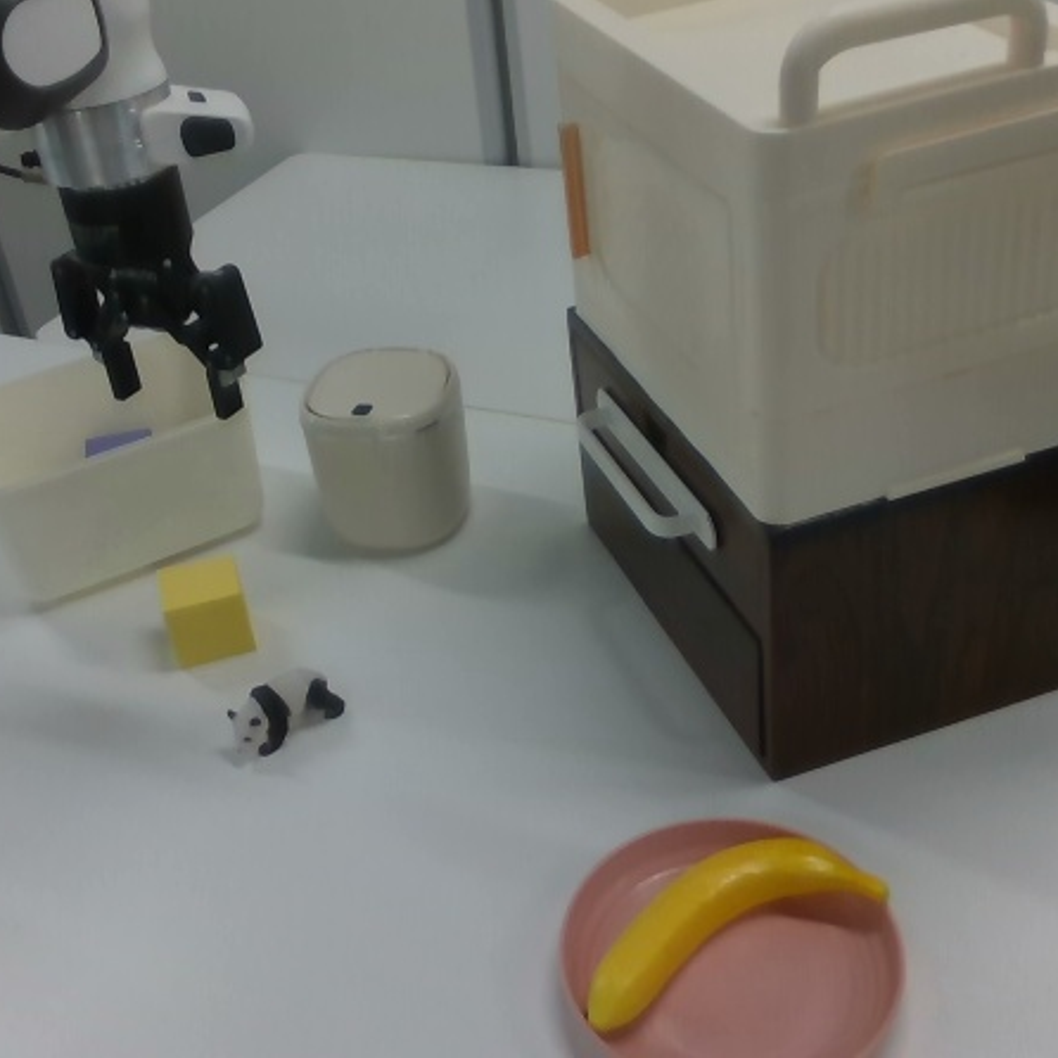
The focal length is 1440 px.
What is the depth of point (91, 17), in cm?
78.6
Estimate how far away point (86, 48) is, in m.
0.79
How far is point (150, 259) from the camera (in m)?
0.89
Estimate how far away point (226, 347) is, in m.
0.91
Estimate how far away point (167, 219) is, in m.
0.89
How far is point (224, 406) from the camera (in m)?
0.95
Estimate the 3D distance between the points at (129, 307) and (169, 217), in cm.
7.8
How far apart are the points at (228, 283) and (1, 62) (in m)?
0.21
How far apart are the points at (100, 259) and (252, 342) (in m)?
0.11
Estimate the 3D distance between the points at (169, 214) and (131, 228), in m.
0.03
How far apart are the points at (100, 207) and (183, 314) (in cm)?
9.1
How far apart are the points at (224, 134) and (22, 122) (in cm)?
13.4
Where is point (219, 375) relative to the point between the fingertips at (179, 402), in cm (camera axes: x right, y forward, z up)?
3.5, -4.6, 1.4
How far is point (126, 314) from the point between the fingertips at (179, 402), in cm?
7.2
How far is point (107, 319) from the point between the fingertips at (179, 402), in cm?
7.5
